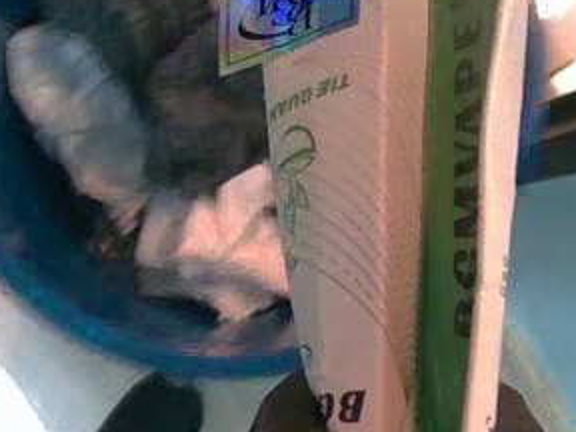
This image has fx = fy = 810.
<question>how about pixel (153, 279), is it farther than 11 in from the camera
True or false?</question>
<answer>True.</answer>
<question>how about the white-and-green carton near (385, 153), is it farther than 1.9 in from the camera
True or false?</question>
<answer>True.</answer>
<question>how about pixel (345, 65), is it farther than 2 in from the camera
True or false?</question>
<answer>True.</answer>
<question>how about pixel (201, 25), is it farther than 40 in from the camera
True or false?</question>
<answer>False.</answer>
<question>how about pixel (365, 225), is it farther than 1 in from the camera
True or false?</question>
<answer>True.</answer>
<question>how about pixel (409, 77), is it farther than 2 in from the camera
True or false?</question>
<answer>True.</answer>
